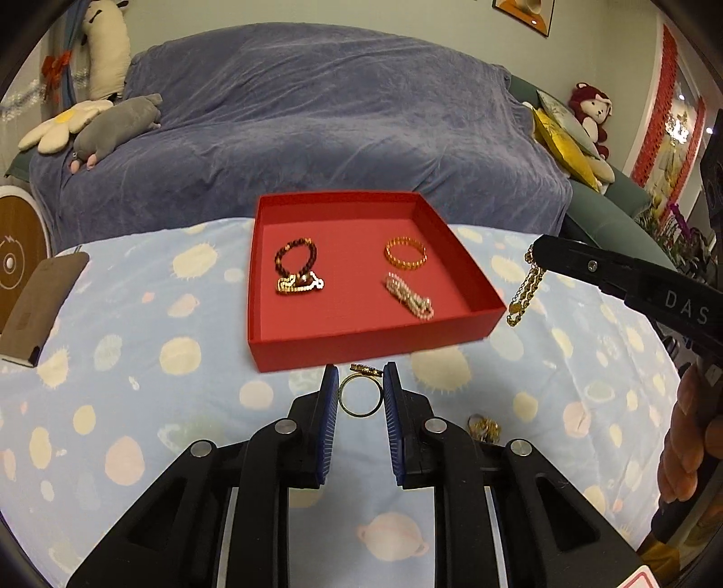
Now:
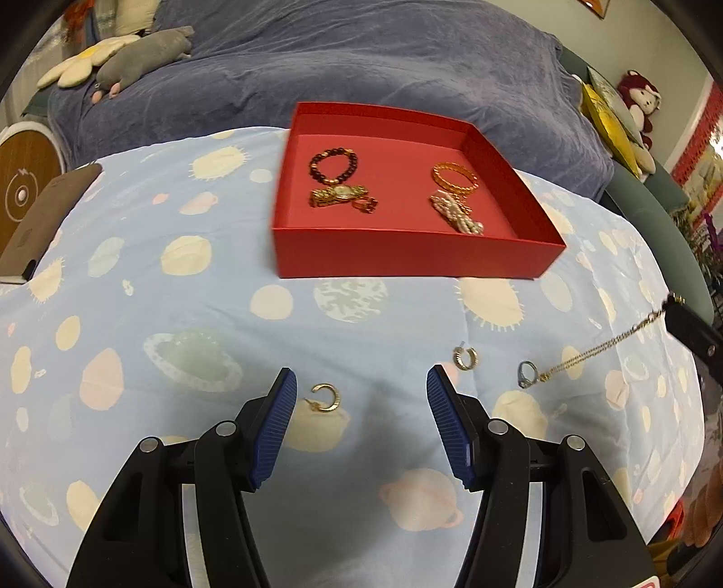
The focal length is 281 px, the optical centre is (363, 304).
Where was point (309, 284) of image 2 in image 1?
[284, 377]
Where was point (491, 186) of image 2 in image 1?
[440, 253]
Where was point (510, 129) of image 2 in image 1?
[466, 174]
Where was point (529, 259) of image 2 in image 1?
[476, 325]
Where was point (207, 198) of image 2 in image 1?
[189, 300]
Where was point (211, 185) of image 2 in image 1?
[192, 285]
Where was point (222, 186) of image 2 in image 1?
[201, 286]
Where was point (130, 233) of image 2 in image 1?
[127, 331]
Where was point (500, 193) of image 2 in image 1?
[448, 261]
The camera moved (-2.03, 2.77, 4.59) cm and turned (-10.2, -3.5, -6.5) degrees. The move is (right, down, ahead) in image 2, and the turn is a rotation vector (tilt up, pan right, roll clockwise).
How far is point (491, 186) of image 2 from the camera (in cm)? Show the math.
Same point in image 1: (440, 253)
Lens distortion: too large to triangulate
Depth by eye ≈ 29.8 cm
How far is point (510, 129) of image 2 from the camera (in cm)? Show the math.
Same point in image 1: (466, 174)
Lens distortion: too large to triangulate
Depth by eye ≈ 66.3 cm
